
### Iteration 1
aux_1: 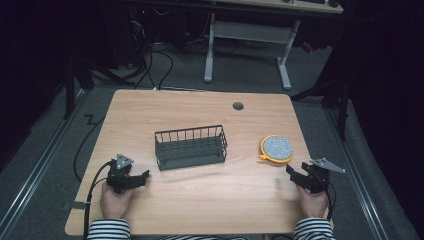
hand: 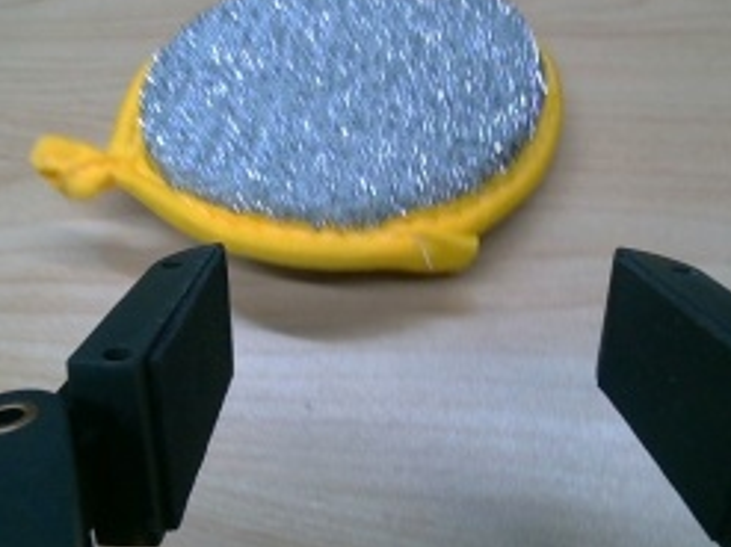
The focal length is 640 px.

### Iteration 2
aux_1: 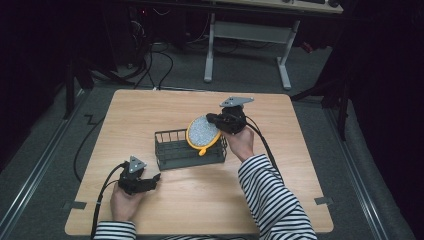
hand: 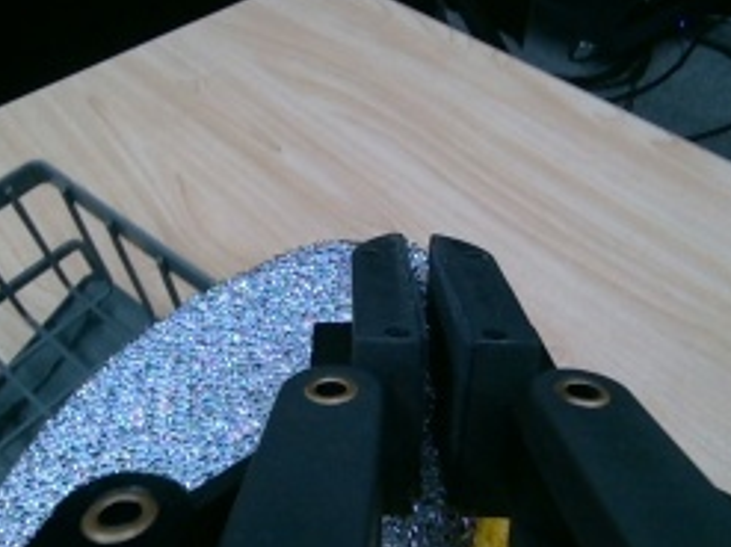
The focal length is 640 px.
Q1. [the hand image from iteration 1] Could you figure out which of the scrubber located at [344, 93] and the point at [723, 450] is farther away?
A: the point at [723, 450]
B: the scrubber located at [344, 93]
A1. B: the scrubber located at [344, 93]

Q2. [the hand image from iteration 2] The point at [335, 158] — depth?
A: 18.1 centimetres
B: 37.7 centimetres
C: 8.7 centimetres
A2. B: 37.7 centimetres

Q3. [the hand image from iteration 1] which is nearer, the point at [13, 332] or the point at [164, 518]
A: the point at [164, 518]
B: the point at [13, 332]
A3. A: the point at [164, 518]

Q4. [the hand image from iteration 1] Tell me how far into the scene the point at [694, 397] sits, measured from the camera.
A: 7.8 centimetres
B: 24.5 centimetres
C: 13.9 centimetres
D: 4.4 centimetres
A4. A: 7.8 centimetres

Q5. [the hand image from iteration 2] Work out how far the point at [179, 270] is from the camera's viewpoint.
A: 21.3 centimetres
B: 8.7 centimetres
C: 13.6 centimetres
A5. A: 21.3 centimetres

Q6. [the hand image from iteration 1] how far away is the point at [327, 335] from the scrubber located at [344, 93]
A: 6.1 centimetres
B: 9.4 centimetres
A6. A: 6.1 centimetres

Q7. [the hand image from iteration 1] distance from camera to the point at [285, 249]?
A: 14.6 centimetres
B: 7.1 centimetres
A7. A: 14.6 centimetres

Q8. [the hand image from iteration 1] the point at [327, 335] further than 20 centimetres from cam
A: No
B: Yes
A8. A: No

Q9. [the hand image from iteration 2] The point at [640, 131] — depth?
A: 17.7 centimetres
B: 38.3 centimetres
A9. B: 38.3 centimetres

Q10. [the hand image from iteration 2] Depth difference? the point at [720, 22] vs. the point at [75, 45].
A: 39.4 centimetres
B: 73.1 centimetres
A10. B: 73.1 centimetres

